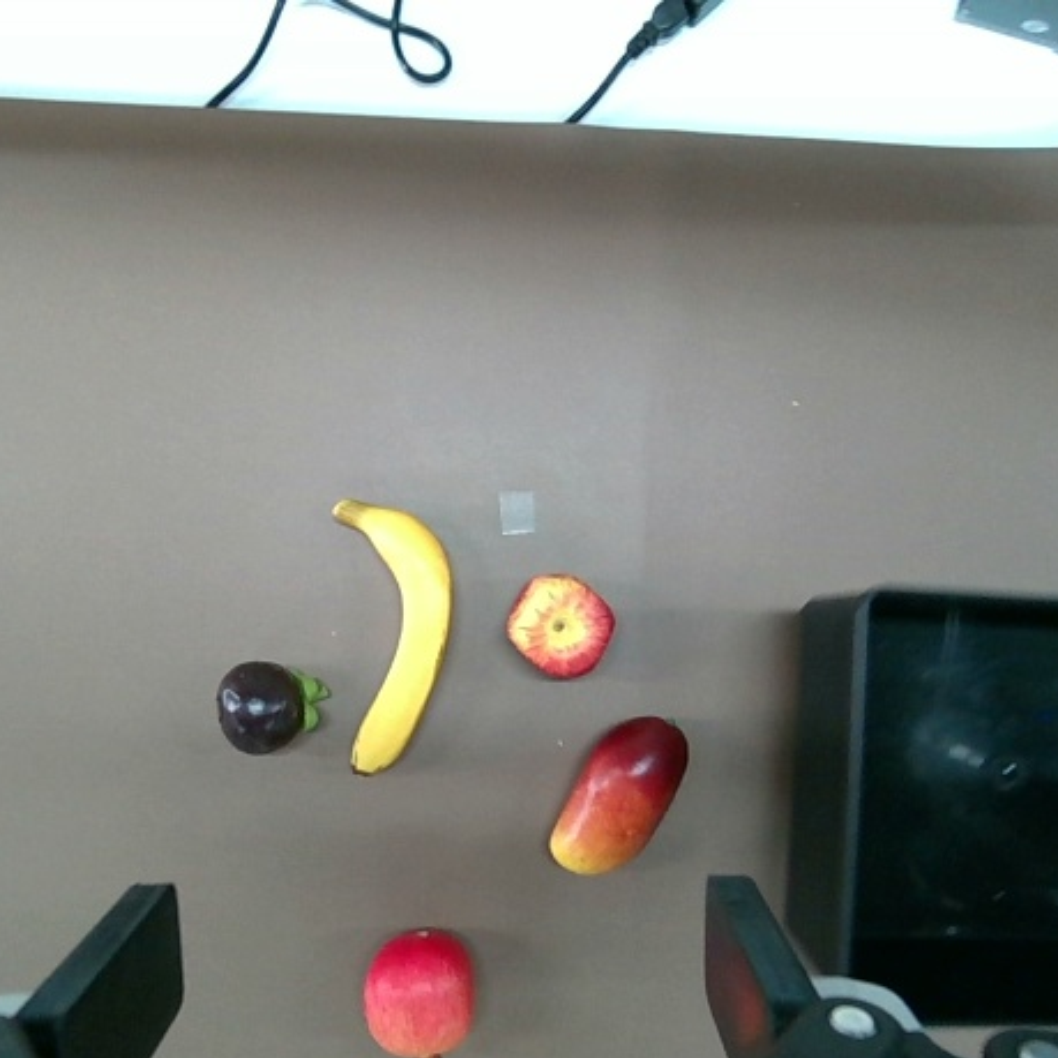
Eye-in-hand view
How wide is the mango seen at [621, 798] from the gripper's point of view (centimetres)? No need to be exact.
The mango seen at [621, 798]: about 6 centimetres.
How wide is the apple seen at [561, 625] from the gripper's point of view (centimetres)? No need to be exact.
The apple seen at [561, 625]: about 7 centimetres.
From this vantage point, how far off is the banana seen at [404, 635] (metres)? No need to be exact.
About 0.61 metres.
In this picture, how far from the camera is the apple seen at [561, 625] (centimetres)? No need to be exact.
I'd estimate 58 centimetres.
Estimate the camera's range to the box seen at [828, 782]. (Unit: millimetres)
It's about 572 millimetres away.
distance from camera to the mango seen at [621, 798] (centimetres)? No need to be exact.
59 centimetres.
